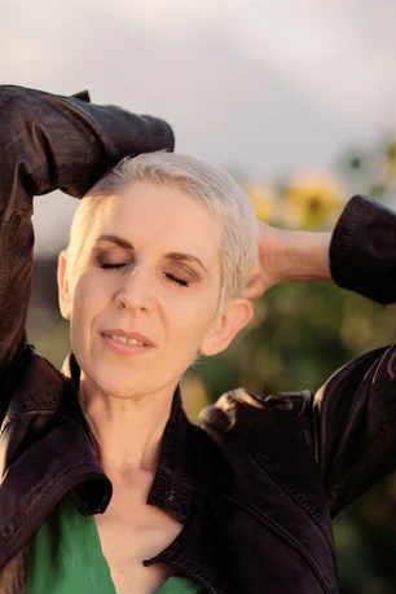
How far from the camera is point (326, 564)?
2.25 meters

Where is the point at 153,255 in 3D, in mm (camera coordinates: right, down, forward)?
(-84, -78, 2160)

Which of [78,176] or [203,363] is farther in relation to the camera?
[203,363]

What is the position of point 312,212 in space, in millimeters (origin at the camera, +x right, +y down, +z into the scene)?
(405, -298, 4091)

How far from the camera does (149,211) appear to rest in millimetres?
2179

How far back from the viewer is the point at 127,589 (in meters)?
2.11

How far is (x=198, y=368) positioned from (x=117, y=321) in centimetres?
236

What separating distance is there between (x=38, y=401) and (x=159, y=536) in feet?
1.15

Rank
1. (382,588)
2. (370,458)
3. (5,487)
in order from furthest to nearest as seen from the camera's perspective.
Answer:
1. (382,588)
2. (370,458)
3. (5,487)

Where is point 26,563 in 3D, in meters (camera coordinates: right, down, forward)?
(-0.31, 0.48, 2.07)

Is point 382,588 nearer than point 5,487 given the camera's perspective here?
No

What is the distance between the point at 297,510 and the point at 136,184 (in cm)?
72

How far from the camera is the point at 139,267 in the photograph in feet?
7.04

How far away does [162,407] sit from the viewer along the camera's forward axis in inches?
91.5

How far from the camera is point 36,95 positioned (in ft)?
7.15

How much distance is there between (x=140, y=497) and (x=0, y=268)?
53 cm

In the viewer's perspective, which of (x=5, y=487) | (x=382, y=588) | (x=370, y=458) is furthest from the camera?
(x=382, y=588)

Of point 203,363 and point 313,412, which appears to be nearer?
point 313,412

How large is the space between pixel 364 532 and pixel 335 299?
3.03 feet

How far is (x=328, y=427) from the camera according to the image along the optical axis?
2.41 m

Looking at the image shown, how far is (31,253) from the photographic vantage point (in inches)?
87.0

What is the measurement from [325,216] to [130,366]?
208 centimetres

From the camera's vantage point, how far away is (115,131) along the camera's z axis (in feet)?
7.57
